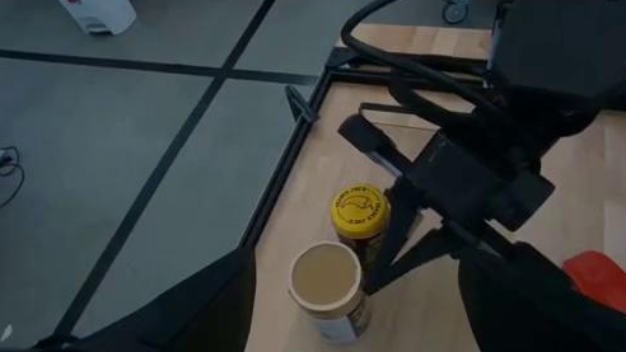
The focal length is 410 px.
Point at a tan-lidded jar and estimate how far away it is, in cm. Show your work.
Position in the image: (326, 292)
Endpoints: (308, 311), (361, 270)
Apparent span = sqrt((361 - 308)**2 + (311 - 270)**2) = 67 px
True span ~ 5.1 cm
Depth = focal length * true span / apparent span = 410 * 5.1 / 67 = 31.2 cm
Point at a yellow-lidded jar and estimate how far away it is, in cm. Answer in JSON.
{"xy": [360, 207], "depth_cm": 34.8}
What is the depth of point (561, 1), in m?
0.191
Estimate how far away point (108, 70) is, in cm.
241.1
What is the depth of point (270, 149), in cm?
183.3
